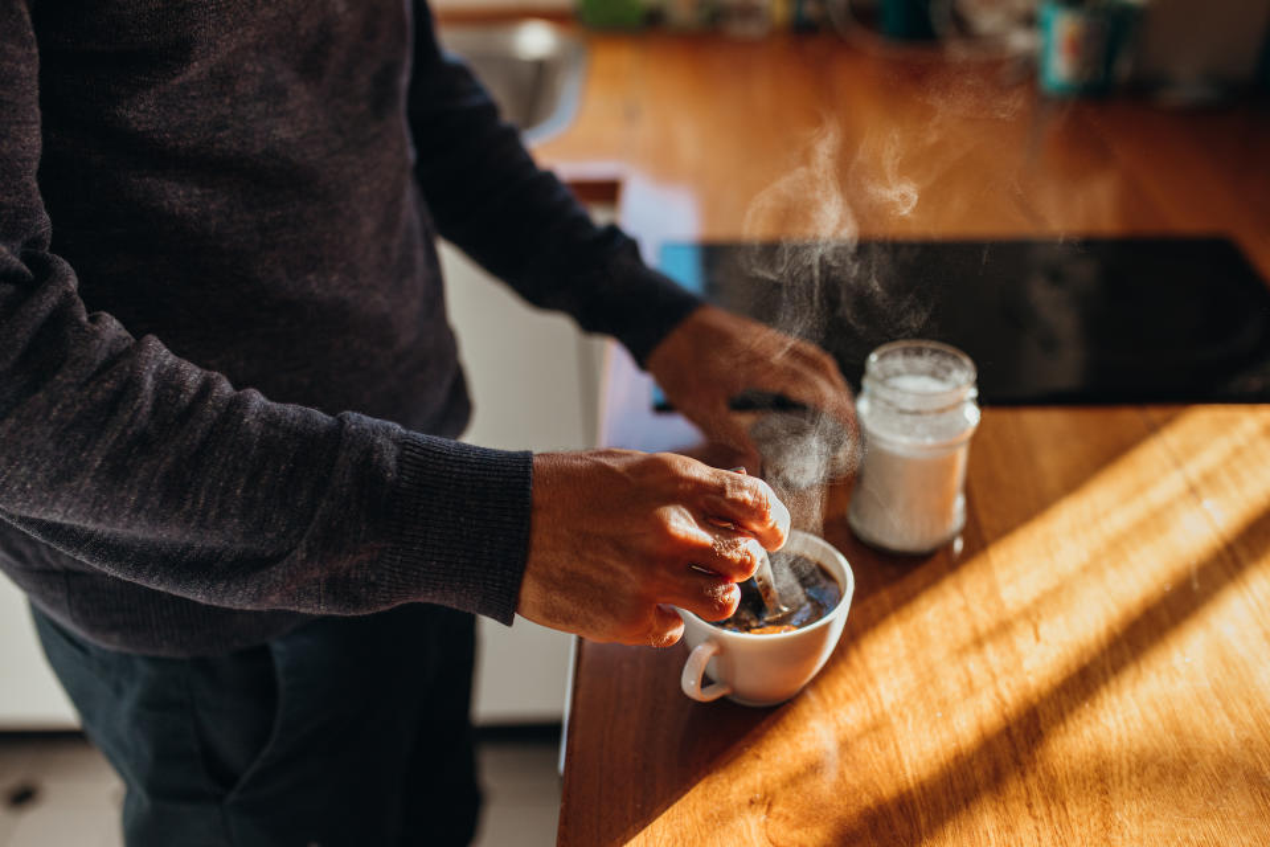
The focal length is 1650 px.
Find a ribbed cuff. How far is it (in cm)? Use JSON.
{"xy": [461, 524], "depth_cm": 85.3}
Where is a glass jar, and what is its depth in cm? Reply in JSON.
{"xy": [913, 446], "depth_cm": 99.5}
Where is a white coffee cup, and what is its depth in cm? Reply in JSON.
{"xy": [766, 653], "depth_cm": 89.2}
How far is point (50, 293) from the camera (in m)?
0.823
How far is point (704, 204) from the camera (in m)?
1.489
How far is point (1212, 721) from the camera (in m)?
0.904
